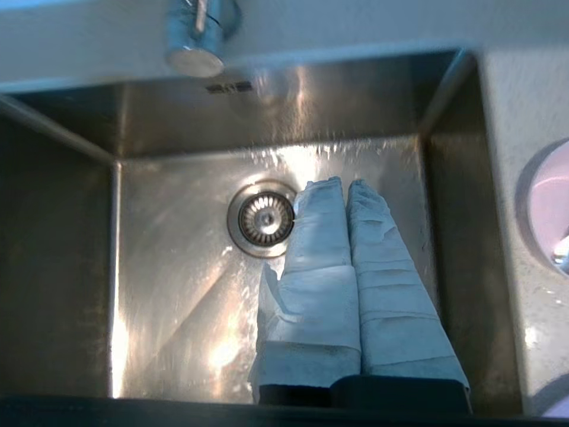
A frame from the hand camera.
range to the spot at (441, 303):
51 centimeters.
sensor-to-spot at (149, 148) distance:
61 centimeters.
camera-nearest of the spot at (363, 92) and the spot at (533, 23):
The spot at (533, 23).
